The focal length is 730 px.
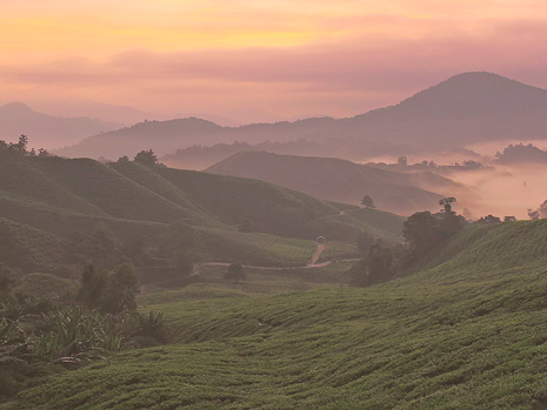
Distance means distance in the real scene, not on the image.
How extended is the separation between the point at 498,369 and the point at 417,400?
4243 mm

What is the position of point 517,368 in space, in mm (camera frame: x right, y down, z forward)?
(11749, 7830, 34197)

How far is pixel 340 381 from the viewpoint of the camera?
43396mm

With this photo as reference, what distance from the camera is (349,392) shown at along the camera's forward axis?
1572 inches

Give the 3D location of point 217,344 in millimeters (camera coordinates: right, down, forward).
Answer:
(-4466, 12074, 65601)

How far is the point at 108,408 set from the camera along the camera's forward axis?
44167mm

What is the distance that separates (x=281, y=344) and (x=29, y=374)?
1853 cm

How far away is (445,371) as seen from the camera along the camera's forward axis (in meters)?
37.9

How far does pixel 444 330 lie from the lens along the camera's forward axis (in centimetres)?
4807

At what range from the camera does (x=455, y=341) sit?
42.5 m

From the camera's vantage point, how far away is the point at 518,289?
5299cm

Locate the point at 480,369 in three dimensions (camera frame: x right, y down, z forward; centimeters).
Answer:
(1050, 826, 3610)

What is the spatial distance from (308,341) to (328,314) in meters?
10.2

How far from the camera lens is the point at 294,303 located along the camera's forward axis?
7926 cm

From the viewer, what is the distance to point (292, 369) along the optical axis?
50790 millimetres
